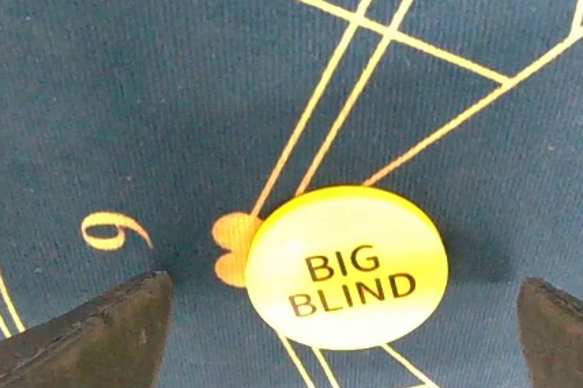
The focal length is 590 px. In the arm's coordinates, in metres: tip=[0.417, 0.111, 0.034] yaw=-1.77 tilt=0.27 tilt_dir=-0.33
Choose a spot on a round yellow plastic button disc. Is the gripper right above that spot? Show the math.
Round yellow plastic button disc: pixel (346, 268)
Going straight down, the gripper lands at: (340, 286)
Error right in the image ≈ 0.002 m
Error up in the image ≈ 0.006 m
Image right, in the arm's axes = (cos(yaw), sin(yaw)) = (cos(-1.77), sin(-1.77)) = (-0.198, -0.980)
Image up, in the arm's axes = (-sin(yaw), cos(yaw)) = (0.980, -0.198)
Move = error right × image right + error up × image up = 0.002 × (-0.198, -0.980) + 0.006 × (0.980, -0.198) = (0.005, -0.003) m
Target = tip + move = (0.417, 0.111) + (0.005, -0.003) = (0.422, 0.108) m
Distance to move = √(0.005² + (-0.003)²) = 0.006 m
Lined up (within 0.02 m)? 0.006 < 0.02, so yes
